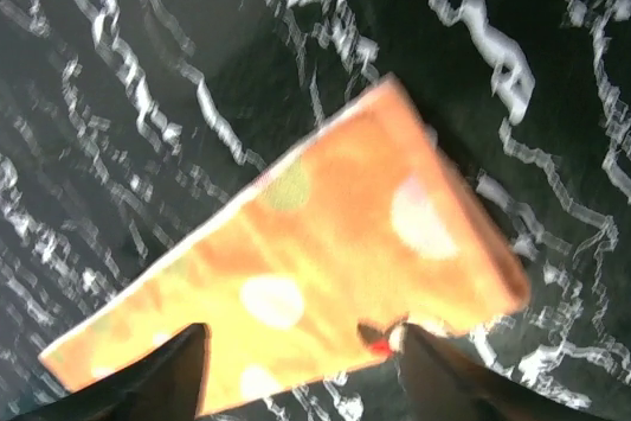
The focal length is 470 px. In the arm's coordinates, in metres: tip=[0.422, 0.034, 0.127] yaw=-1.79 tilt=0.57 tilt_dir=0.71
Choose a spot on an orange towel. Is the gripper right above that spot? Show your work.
Orange towel: at (360, 237)
Spot straight below the gripper: (400, 217)
Offset right in the image: about -0.020 m
Offset up in the image: about -0.016 m
Image right, in the arm's axes = (cos(yaw), sin(yaw)) = (cos(-1.79), sin(-1.79)) = (-0.217, -0.976)
Image up, in the arm's axes = (-sin(yaw), cos(yaw)) = (0.976, -0.217)
Move = offset right * image right + offset up * image up = -0.020 * (-0.217, -0.976) + (-0.016) * (0.976, -0.217) = (-0.011, 0.023) m
Target = tip + move = (0.422, 0.034) + (-0.011, 0.023) = (0.411, 0.057) m
Length of the move = sqrt((-0.011)^2 + 0.023^2) = 0.025 m
Lined up (within 0.02 m)? 0.025 >= 0.02, so no
